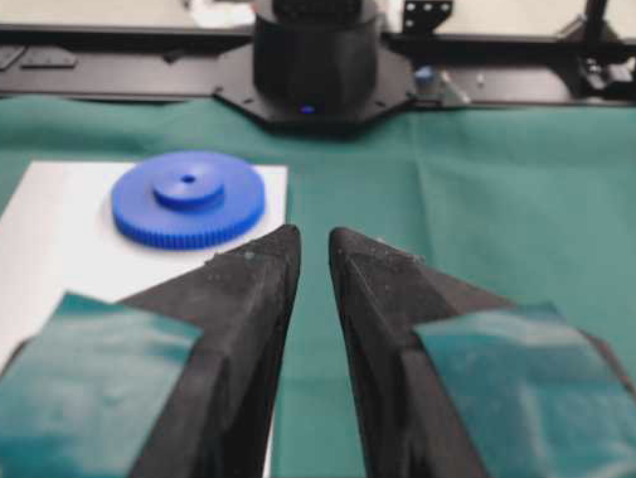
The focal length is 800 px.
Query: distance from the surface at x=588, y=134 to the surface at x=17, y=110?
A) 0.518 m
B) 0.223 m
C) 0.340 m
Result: A) 0.518 m
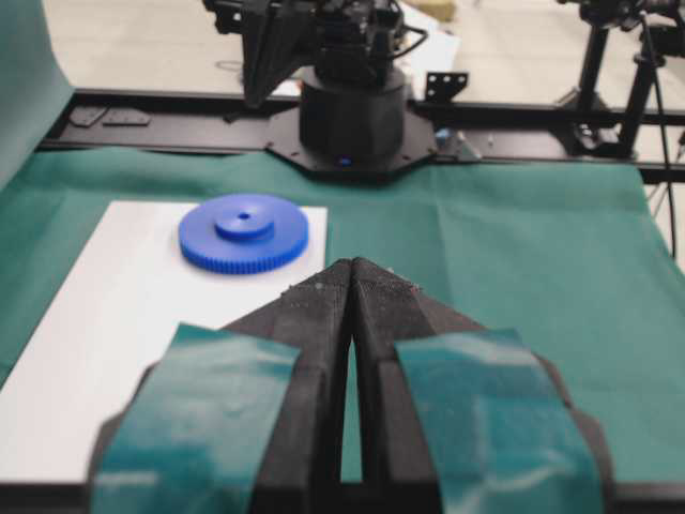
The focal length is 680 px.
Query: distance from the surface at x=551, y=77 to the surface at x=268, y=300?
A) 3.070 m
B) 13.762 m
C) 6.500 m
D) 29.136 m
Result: A) 3.070 m
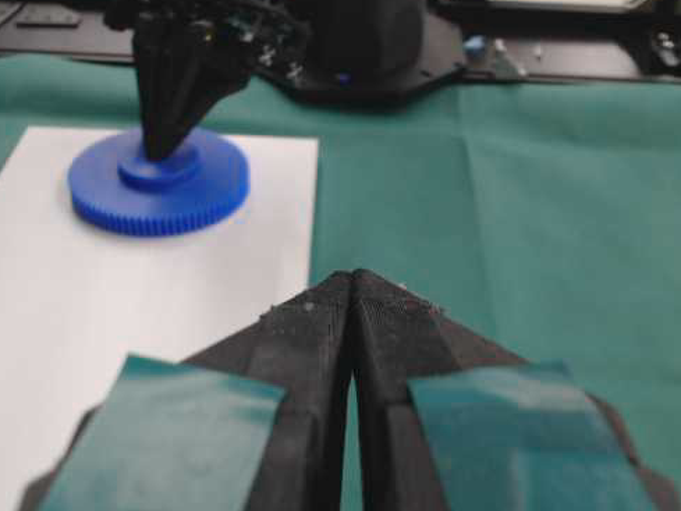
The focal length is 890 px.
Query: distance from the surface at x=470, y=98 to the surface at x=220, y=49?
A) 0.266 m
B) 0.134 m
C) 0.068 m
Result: A) 0.266 m
